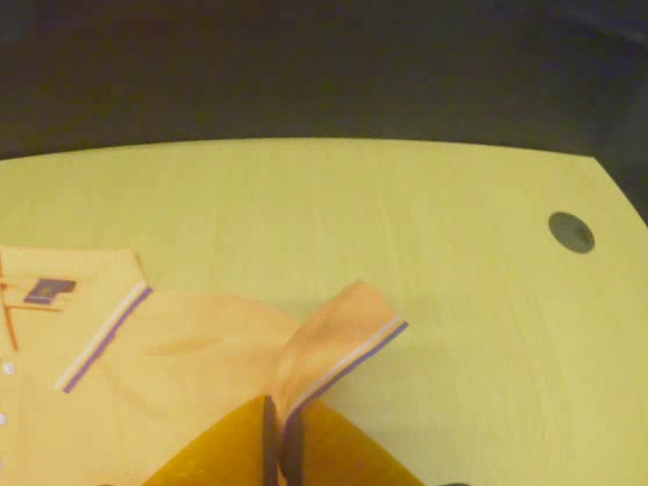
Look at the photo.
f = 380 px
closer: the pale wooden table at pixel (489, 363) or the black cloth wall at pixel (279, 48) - the pale wooden table
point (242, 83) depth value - 302 mm
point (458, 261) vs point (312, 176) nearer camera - point (458, 261)
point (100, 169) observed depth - 329 mm
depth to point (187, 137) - 356 mm
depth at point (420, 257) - 278 mm
